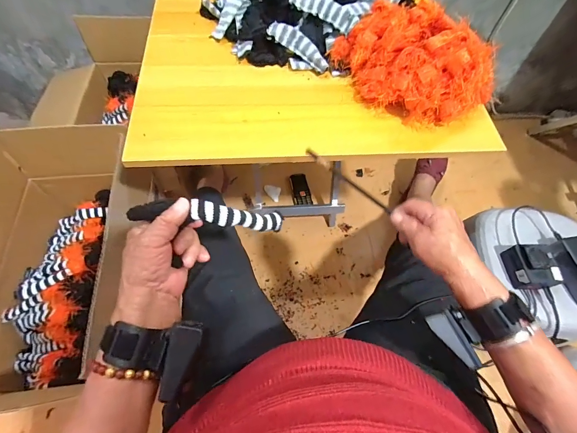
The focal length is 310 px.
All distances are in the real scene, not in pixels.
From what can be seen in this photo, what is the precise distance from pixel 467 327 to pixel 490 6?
918mm

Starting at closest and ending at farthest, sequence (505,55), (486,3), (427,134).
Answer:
1. (427,134)
2. (486,3)
3. (505,55)

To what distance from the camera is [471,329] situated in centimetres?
32.8

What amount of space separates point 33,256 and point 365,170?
0.950 meters

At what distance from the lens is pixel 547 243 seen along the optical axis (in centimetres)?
60.3

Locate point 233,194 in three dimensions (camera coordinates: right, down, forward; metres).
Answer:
(-0.174, -0.069, 0.989)

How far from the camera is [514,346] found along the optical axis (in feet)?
0.985

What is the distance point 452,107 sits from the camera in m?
0.479

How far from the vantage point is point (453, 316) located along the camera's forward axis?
33.6cm

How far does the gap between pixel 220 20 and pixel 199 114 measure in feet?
0.692

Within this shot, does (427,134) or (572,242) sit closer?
(427,134)

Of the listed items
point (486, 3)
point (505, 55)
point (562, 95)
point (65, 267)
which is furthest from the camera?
point (562, 95)

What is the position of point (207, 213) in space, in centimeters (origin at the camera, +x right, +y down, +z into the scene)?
(-8.8, -0.4, 33.4)

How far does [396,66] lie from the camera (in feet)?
1.544

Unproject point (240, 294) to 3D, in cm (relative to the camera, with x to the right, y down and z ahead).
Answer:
(-8.0, 13.2, 52.0)

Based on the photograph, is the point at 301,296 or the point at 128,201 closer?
the point at 128,201

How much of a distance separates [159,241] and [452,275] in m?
0.305

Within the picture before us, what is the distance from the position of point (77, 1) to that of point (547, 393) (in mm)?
1119

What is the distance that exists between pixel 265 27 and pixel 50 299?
2.205 ft

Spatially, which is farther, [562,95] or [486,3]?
[562,95]

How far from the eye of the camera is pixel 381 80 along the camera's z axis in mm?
495

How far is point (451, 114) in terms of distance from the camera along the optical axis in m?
0.485

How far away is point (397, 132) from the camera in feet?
1.684
